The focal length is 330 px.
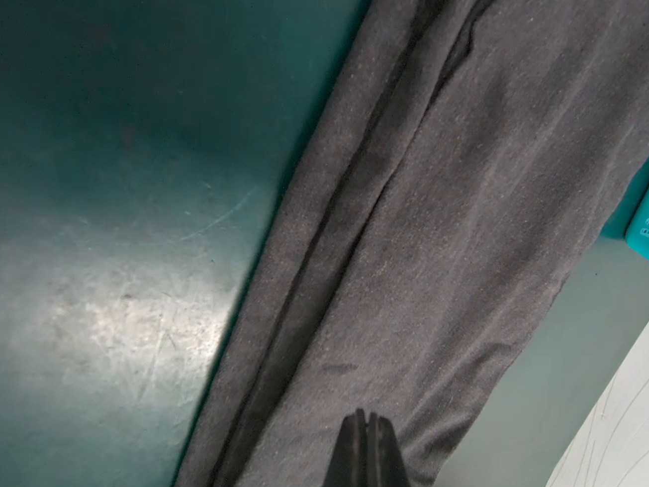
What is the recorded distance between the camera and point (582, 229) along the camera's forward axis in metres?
0.168

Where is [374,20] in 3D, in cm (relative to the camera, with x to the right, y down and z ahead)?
(1.7, -6.9, 11.1)

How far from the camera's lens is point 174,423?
0.481 feet

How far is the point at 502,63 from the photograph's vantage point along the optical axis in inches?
4.42

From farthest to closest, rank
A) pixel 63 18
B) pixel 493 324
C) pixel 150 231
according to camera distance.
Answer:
pixel 493 324
pixel 150 231
pixel 63 18

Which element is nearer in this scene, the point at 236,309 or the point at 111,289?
the point at 111,289

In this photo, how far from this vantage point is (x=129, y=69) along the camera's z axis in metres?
0.097

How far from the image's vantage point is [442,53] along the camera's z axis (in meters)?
0.108

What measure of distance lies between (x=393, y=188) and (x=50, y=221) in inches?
4.02

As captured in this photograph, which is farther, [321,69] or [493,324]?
[493,324]

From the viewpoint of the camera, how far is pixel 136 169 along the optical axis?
107mm

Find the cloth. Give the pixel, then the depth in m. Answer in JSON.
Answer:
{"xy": [464, 218], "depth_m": 0.125}

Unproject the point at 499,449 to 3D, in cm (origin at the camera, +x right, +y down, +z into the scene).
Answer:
(21.5, 23.6, 37.5)

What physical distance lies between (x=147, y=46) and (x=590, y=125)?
0.184 m

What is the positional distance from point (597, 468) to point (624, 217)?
1.874ft

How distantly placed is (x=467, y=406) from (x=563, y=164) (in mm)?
154

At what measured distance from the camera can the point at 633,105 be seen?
0.485ft

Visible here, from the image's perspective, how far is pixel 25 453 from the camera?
0.126 metres
